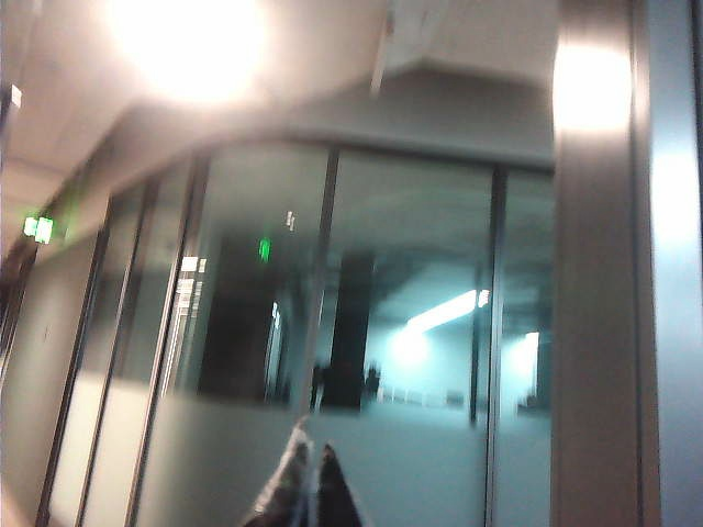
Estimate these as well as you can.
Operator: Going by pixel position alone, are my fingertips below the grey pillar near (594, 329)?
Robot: Yes.
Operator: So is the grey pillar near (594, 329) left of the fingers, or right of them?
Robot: Easy: right.
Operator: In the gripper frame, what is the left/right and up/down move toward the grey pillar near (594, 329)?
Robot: Move the gripper 12.9 cm right and 7.6 cm down.
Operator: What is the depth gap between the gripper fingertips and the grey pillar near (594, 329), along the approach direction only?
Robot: Roughly 14.7 cm.
